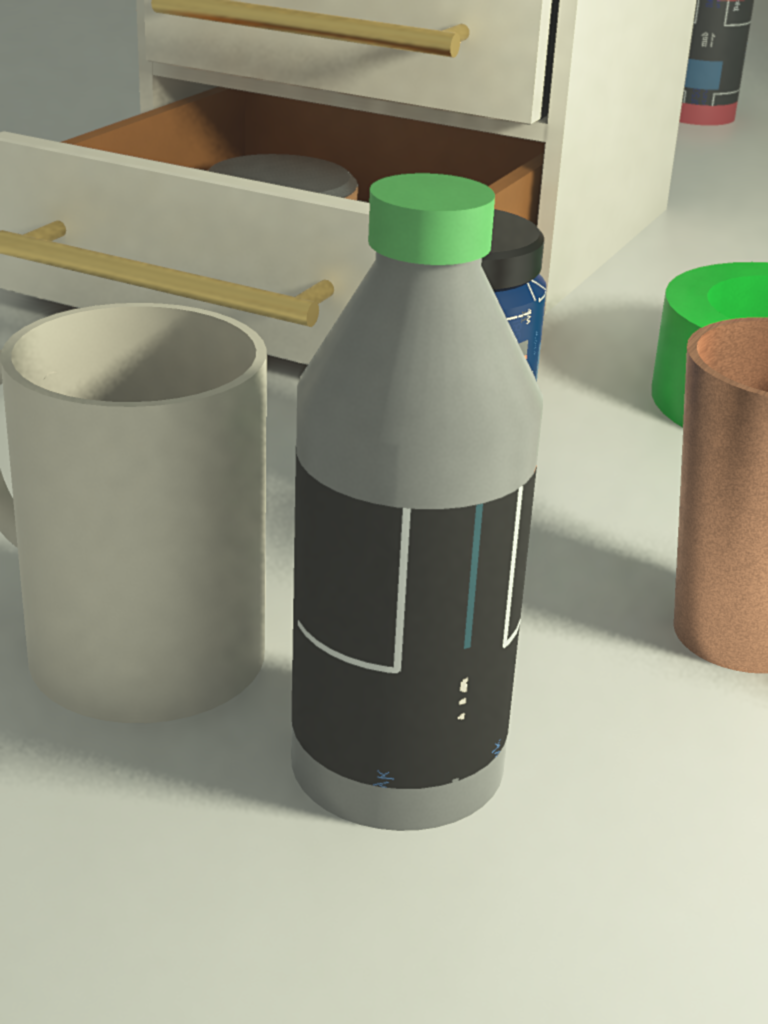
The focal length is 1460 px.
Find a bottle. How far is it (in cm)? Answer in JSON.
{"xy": [412, 522], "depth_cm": 35.7}
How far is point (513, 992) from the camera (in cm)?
35.7
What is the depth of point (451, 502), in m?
0.36
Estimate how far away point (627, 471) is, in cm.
60.3
